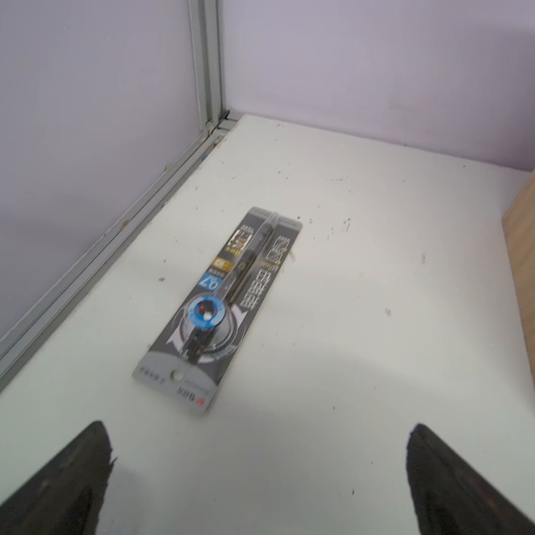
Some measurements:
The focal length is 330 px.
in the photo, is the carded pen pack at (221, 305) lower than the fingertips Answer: No
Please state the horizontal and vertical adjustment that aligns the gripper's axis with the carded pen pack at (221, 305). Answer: Left by 2.7 centimetres and down by 5.0 centimetres
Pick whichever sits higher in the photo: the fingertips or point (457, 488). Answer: The fingertips
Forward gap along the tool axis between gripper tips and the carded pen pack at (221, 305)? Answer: 13.0 centimetres
